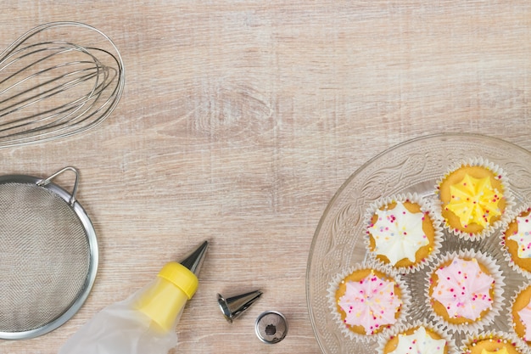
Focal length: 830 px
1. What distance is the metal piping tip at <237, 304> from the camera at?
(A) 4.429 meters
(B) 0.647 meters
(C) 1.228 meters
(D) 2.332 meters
(B) 0.647 meters
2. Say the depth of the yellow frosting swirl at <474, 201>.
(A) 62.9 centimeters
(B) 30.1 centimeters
(A) 62.9 centimeters
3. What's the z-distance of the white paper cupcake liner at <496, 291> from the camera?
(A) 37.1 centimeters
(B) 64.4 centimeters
(B) 64.4 centimeters
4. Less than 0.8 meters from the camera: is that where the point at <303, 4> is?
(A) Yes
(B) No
(A) Yes
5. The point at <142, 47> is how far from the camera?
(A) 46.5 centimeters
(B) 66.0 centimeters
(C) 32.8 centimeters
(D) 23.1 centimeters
(B) 66.0 centimeters
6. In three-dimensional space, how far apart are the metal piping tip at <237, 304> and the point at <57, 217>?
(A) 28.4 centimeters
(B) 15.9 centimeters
(B) 15.9 centimeters
